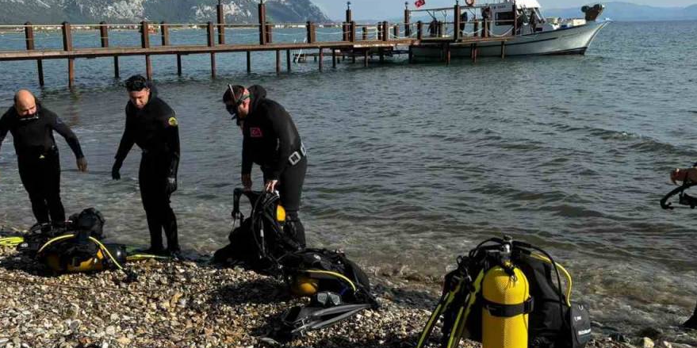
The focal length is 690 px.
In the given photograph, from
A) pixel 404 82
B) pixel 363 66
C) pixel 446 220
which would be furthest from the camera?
pixel 363 66

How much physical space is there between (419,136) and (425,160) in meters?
3.02

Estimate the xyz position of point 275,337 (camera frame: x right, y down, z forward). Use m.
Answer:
(-0.54, 1.22, 5.14)

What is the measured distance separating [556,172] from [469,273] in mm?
8743

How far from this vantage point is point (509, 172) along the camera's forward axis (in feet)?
42.0

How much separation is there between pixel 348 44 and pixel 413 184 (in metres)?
27.0

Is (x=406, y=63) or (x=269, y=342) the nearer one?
(x=269, y=342)

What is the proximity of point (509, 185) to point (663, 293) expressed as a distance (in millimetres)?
4784

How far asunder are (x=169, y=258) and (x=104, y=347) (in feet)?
8.37

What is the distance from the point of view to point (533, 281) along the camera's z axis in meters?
4.49

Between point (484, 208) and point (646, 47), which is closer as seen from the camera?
point (484, 208)

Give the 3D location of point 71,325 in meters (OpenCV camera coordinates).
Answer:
(-2.02, 1.11, 5.03)

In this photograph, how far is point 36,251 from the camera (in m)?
6.89

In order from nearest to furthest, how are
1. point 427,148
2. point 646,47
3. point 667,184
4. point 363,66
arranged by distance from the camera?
point 667,184 → point 427,148 → point 363,66 → point 646,47

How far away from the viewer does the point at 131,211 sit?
10.2 meters

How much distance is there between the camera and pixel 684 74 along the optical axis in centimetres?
3423

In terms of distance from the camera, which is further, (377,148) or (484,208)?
(377,148)

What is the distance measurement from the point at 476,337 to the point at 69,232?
14.0 ft

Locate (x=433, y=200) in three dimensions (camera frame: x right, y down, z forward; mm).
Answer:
(1341, 412, 10863)

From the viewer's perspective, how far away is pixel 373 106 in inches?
922

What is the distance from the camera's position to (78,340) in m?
4.75

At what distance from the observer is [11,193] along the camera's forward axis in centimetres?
1126

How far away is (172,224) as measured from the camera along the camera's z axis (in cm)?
749
